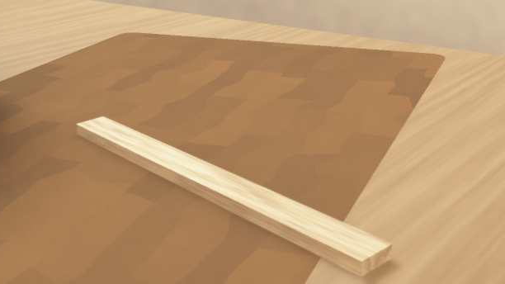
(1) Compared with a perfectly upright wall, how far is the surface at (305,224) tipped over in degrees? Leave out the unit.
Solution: 90
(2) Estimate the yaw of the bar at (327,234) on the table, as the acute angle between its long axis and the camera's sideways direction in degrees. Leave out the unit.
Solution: 48
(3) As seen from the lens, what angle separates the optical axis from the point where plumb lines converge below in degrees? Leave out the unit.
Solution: 68
